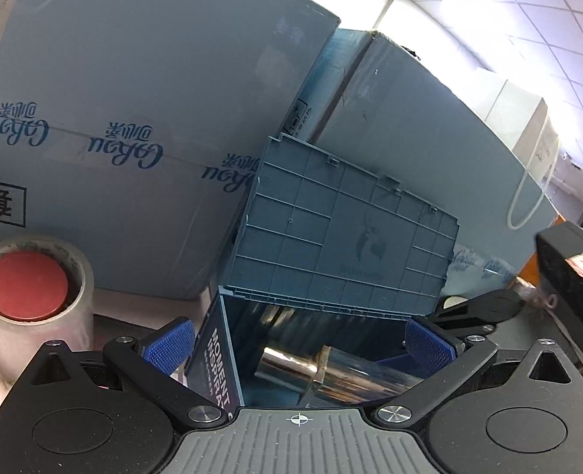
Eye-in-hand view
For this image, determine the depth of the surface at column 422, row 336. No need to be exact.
The distance between the lens and the surface at column 422, row 336 is 119 mm.

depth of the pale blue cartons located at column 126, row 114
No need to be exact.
The z-distance from the camera to the pale blue cartons located at column 126, row 114 is 180 mm.

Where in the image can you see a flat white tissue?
I don't see any flat white tissue in this image.

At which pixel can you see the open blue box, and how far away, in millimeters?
column 230, row 370, 150 mm

